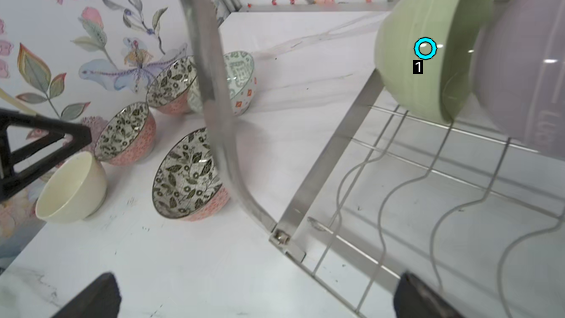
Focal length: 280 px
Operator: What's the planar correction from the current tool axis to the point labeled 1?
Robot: 12.1 cm right / 4.5 cm up
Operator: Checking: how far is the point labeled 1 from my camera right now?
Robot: 19.5 cm
